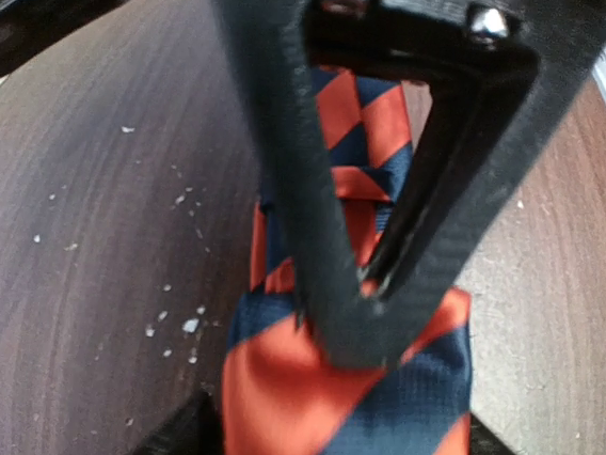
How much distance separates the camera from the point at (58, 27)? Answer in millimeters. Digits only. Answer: 57
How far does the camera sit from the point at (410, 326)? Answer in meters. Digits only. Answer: 0.062
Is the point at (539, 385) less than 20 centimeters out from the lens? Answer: Yes
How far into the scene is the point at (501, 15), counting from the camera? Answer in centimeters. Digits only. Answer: 3.9
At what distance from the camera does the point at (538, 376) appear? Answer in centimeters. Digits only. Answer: 9.3
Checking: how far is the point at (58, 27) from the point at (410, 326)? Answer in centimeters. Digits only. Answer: 9.5
